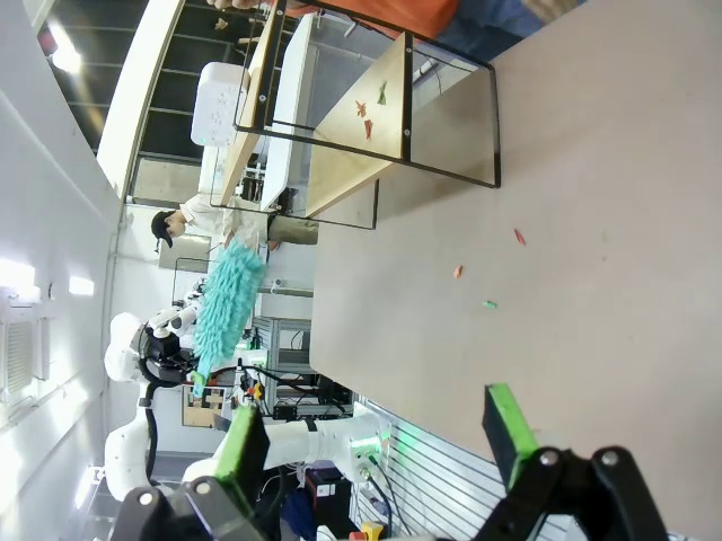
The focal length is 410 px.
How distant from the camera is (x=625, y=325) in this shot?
0.343 meters

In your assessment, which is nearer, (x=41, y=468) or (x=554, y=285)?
(x=554, y=285)

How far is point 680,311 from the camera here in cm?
28.6

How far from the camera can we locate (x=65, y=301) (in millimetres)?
3090

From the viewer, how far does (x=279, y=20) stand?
0.409 m

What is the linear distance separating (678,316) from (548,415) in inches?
7.64

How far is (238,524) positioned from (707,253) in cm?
38.9

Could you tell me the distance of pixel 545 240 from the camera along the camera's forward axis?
1.491ft

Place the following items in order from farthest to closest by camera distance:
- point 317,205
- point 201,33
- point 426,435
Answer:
point 201,33 > point 426,435 > point 317,205

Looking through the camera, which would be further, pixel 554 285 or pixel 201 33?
pixel 201 33

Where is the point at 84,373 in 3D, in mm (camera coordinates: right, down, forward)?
(-3089, 1053, 3690)

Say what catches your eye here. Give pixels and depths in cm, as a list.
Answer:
- duster (231, 306): 71.9 cm
- shelf (340, 169): 66.2 cm

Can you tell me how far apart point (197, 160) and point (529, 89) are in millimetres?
5149

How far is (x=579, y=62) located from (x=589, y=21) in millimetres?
60

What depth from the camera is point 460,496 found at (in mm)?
733

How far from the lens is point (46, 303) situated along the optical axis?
8.686ft

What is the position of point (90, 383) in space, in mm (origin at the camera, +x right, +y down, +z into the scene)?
(-3167, 1225, 3895)

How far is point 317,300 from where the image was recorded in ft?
3.986
